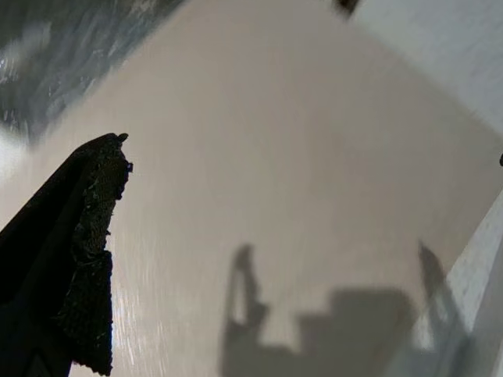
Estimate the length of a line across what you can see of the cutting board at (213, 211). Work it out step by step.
Real size ≈ 24.6 cm
Opposite edges: (86, 96), (384, 366)
Size in pixels = sqrt((384 - 86)^2 + (366 - 96)^2) = 402 px
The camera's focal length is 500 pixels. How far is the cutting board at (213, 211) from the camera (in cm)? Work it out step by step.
Distance from the camera = focal length * real size / size in pixels = 500 * 24.6 / 402 = 30.6 cm
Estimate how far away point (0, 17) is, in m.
0.536
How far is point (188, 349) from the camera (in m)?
0.284
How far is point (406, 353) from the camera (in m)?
0.299
